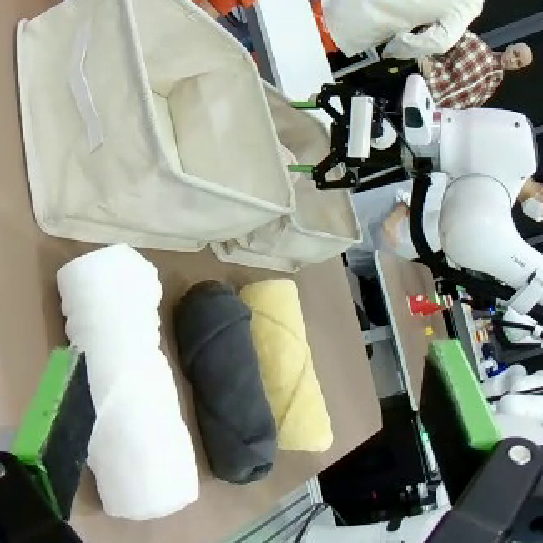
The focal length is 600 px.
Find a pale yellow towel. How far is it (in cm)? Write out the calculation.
Pixel: (287, 358)
Endpoints: (266, 281), (308, 452)
Apparent size = sqrt((308 - 266)^2 + (452 - 281)^2) = 176 px
True size ≈ 22.1 cm
Depth = focal length * true size / apparent size = 600 * 22.1 / 176 = 75.3 cm
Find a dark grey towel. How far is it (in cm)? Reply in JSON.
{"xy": [225, 377], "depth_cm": 58.2}
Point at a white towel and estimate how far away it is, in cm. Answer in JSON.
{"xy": [125, 390], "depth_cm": 43.0}
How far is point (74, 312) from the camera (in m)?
0.46
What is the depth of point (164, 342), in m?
0.60
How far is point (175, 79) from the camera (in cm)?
73.2
